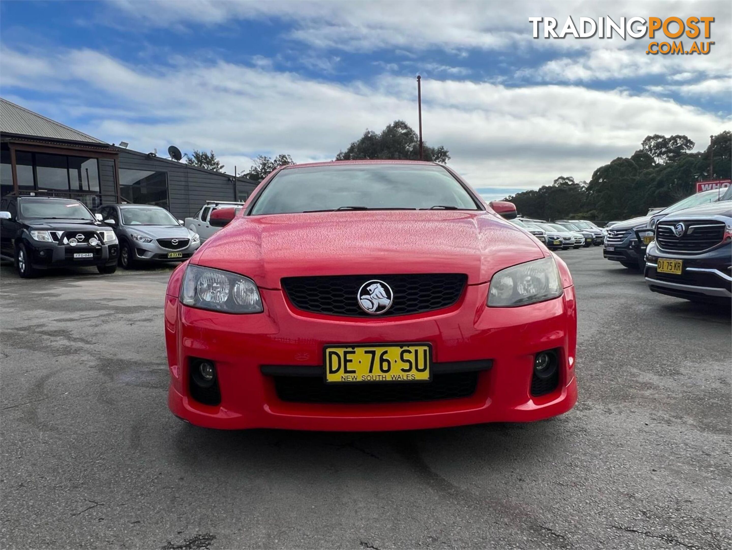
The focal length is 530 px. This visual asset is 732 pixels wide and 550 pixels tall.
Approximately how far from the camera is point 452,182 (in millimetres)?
3553

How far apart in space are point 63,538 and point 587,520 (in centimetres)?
172

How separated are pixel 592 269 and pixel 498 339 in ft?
35.1

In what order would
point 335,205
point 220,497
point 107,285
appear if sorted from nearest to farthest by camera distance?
point 220,497 → point 335,205 → point 107,285

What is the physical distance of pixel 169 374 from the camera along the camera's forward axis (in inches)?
104

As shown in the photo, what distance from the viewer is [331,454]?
230cm

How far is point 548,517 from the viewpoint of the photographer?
182cm

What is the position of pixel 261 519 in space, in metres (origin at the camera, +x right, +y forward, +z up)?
(-0.36, 1.82, -0.83)

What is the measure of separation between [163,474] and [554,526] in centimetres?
148

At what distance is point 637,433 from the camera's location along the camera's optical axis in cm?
251

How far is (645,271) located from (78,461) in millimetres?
5433

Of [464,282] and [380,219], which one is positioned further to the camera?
[380,219]

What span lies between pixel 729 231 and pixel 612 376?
2.33 meters

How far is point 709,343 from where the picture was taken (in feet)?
13.9

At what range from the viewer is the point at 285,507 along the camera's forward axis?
1.89 metres

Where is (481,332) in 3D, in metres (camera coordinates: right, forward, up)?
(0.43, 2.00, -0.21)

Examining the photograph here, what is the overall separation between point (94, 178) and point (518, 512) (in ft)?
72.9

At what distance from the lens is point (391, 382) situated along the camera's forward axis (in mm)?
1979

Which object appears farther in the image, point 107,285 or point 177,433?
point 107,285

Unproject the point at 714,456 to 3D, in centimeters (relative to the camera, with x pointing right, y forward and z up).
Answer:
(148, 227, -77)

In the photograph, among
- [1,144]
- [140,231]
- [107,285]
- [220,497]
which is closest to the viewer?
[220,497]

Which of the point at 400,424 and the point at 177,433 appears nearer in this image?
the point at 400,424

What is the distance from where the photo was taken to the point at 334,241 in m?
2.30
